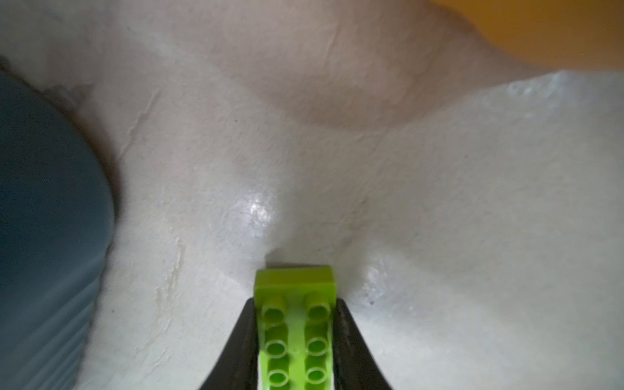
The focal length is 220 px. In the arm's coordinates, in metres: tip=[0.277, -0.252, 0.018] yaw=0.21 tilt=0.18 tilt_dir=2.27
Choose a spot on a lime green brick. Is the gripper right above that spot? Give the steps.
Lime green brick: pixel (294, 324)
Spot straight below the gripper: (302, 312)
Error right in the picture ≈ -0.002 m
Error up in the picture ≈ 0.006 m (measured in the arm's xy plane; from this camera angle, the point appears below the landing spot)
Picture right, in the arm's axes = (cos(yaw), sin(yaw)) = (cos(0.21), sin(0.21)) = (0.978, 0.208)
Picture up, in the arm's axes = (-sin(yaw), cos(yaw)) = (-0.208, 0.978)
Move = error right × picture right + error up × picture up = -0.002 × (0.978, 0.208) + 0.006 × (-0.208, 0.978) = (-0.003, 0.005) m
Target = tip + move = (0.277, -0.252) + (-0.003, 0.005) = (0.274, -0.247) m
Distance to move = √((-0.003)² + 0.005²) = 0.006 m
Lined up (within 0.02 m)? 0.006 < 0.02, so yes
